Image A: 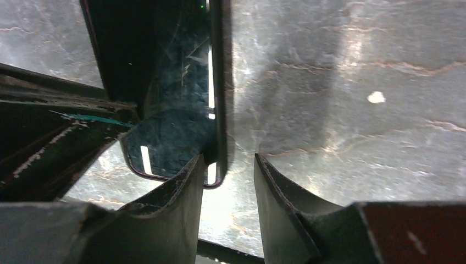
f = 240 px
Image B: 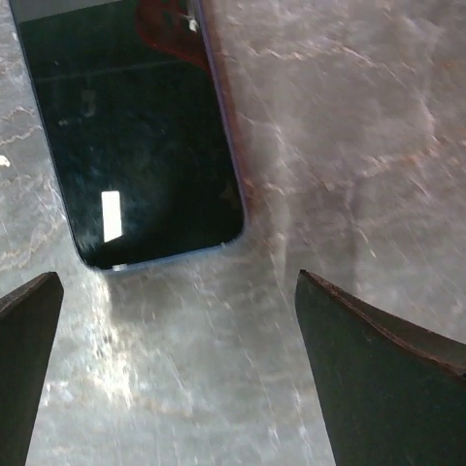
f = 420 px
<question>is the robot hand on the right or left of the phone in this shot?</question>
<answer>right</answer>
